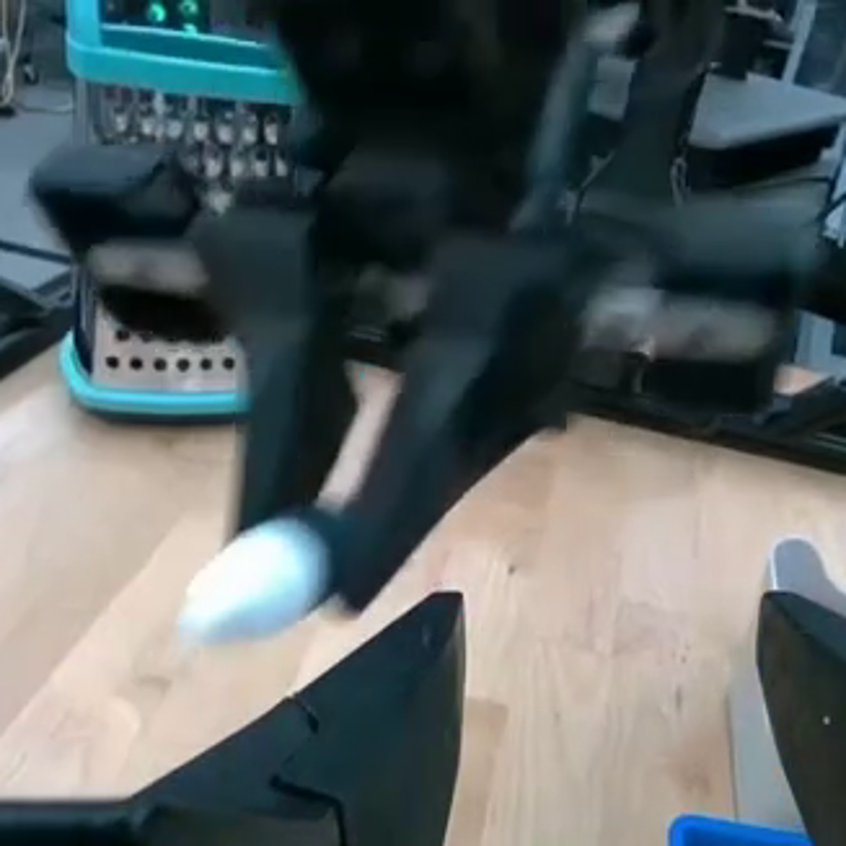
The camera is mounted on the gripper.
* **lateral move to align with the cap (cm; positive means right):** -5.8
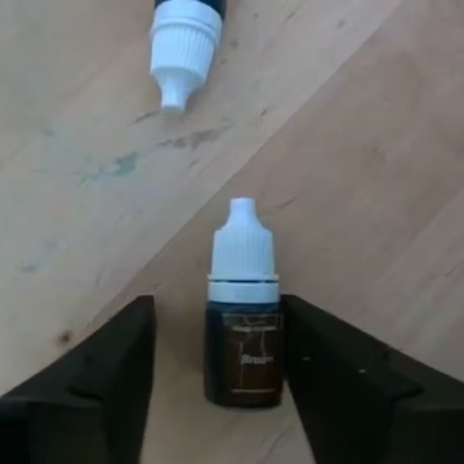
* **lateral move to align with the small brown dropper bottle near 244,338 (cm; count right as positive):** 0.6
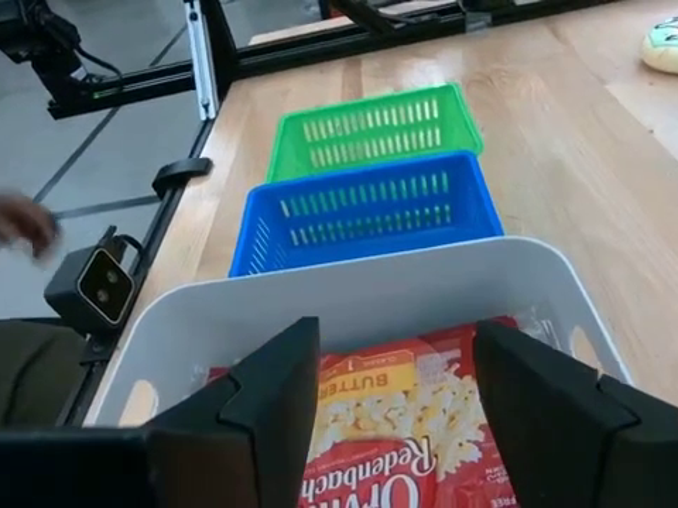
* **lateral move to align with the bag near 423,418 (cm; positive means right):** 2.0
